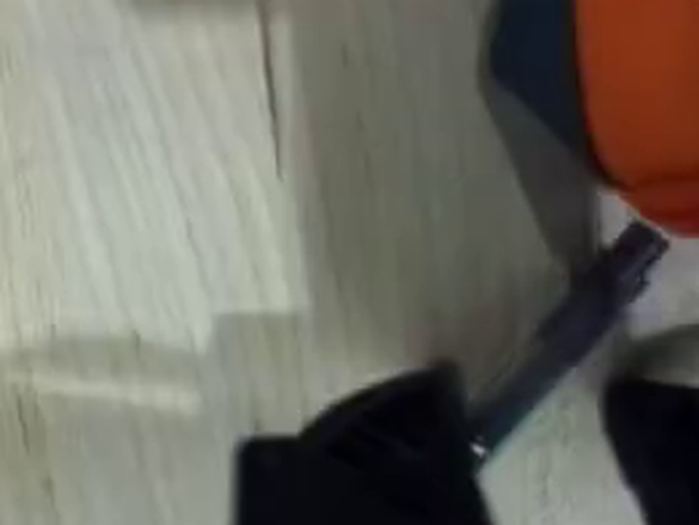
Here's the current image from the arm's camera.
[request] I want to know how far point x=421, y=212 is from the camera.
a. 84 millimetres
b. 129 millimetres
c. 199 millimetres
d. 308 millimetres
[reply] c
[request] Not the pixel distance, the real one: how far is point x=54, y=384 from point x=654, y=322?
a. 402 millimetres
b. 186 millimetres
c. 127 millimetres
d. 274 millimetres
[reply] c
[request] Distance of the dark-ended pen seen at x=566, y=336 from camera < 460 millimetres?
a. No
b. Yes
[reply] b
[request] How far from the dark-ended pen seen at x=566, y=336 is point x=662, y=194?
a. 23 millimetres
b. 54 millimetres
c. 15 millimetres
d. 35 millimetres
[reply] b
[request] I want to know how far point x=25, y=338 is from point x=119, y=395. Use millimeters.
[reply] 22 millimetres
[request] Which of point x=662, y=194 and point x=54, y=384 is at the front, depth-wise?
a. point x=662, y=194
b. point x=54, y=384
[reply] a
